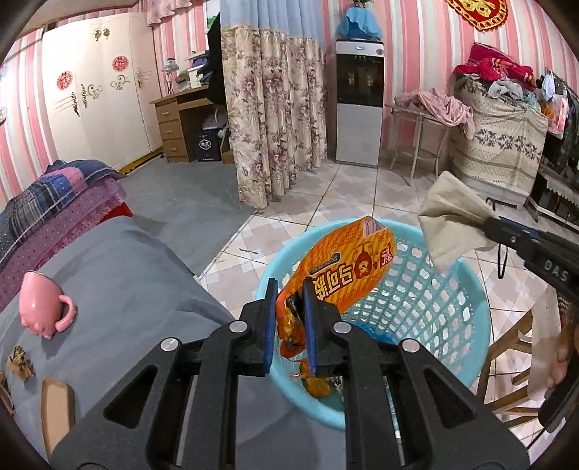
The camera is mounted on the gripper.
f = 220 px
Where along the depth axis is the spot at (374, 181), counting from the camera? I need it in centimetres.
roughly 147.8 cm
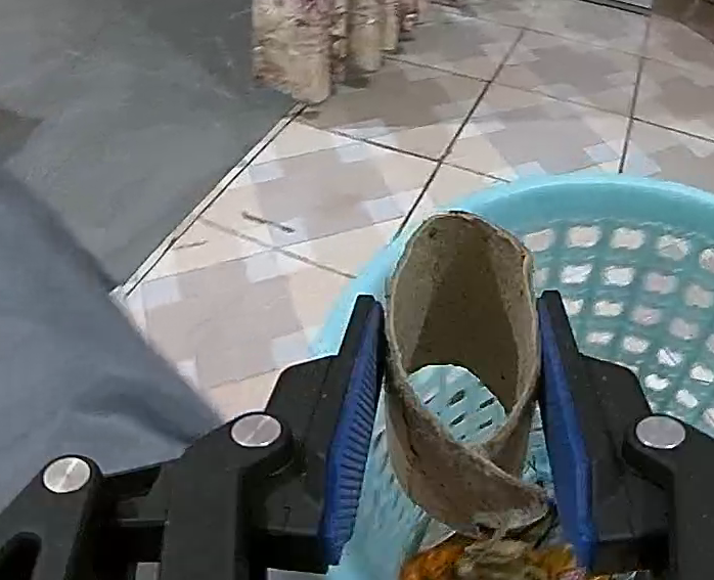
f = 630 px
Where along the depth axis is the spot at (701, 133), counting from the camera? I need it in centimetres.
roughly 113.9 cm
